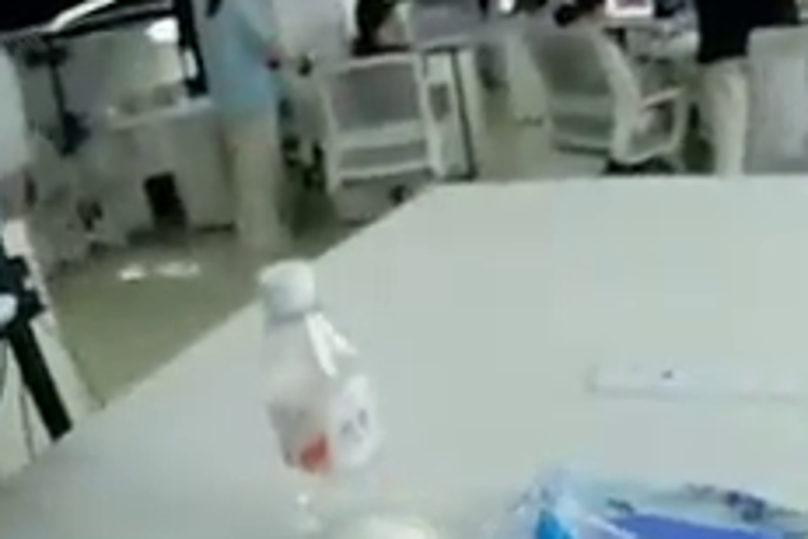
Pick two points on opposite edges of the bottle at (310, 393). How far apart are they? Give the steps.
Physical size ≈ 5.5 cm
Endpoints: (272, 406), (365, 375)
Size in pixels = √((365 - 272)² + (406 - 375)²) = 98 px
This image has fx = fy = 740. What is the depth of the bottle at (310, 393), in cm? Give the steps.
Depth = focal length · physical size / size in pixels = 740 · 5.5 / 98 = 41.5 cm
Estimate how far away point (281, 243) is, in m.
3.786
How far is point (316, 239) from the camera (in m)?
3.725
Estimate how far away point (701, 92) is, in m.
2.795
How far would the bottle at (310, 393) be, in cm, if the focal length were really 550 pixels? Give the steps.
Depth = focal length · physical size / size in pixels = 550 · 5.5 / 98 = 30.9 cm
